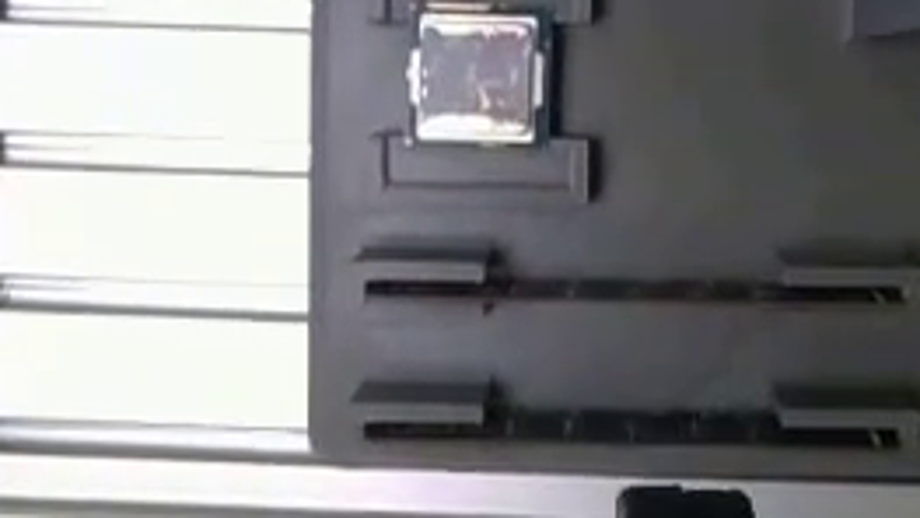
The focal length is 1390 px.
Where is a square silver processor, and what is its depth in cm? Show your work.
Pixel: (484, 57)
Edges: (479, 8), (479, 145)
Size in pixels = 145 − 8 = 137 px
Real size ≈ 3.5 cm
Depth = focal length × real size ÷ size in pixels = 1390 × 3.5 ÷ 137 = 35.5 cm
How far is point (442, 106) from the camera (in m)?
0.35
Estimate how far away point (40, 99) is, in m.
0.38
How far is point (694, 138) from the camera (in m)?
0.37
